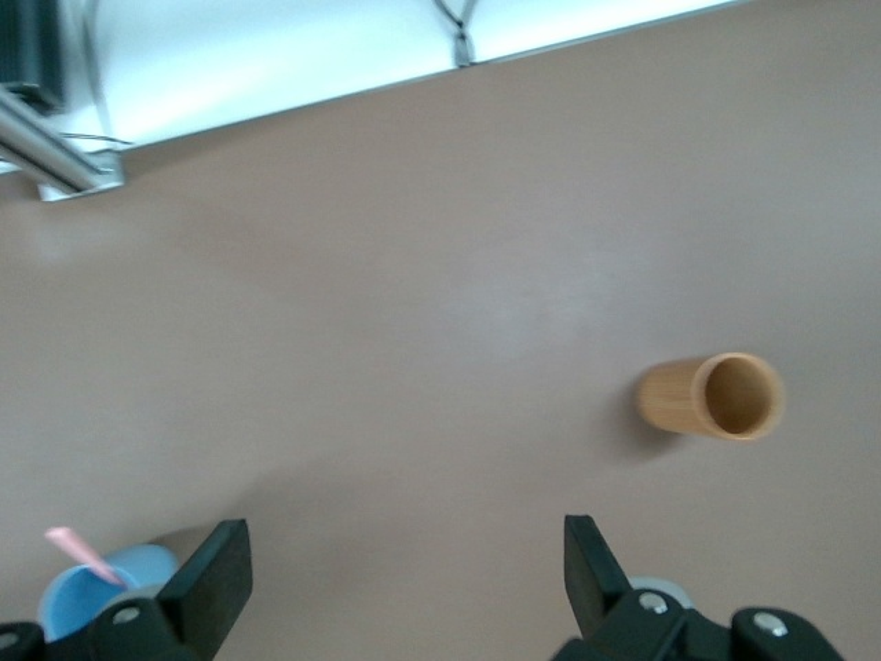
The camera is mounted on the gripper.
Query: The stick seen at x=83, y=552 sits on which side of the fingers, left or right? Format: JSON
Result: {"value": "left"}
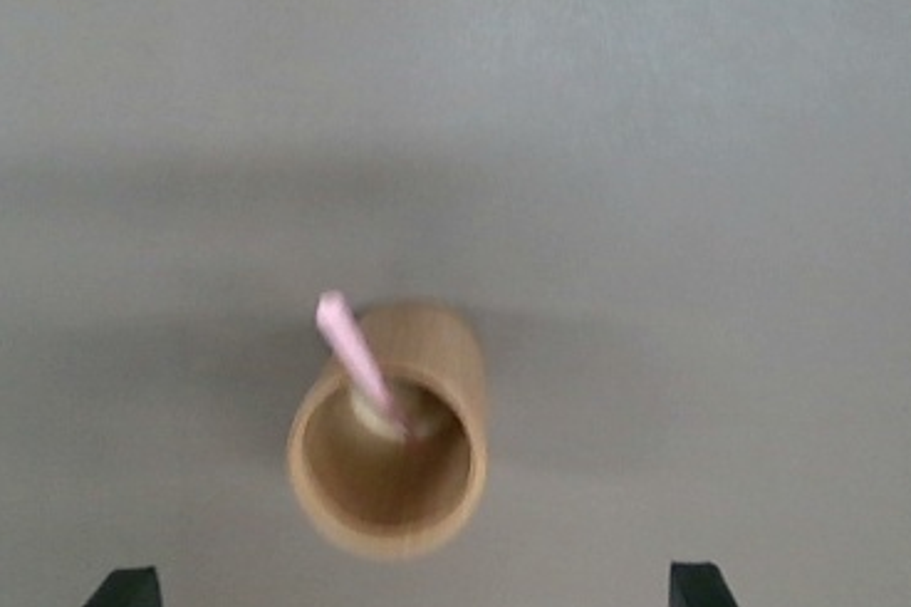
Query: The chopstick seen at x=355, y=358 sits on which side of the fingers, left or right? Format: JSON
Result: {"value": "left"}
